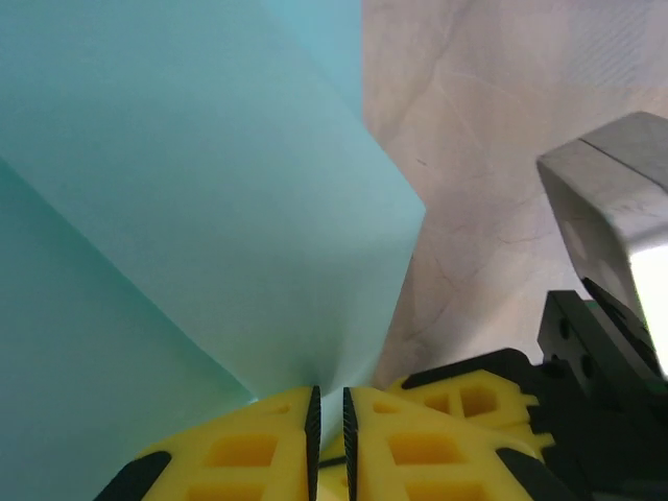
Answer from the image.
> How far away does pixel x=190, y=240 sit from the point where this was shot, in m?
Around 0.073 meters
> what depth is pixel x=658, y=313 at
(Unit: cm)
Around 7.4 centimeters
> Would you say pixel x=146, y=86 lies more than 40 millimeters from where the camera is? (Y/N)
Y
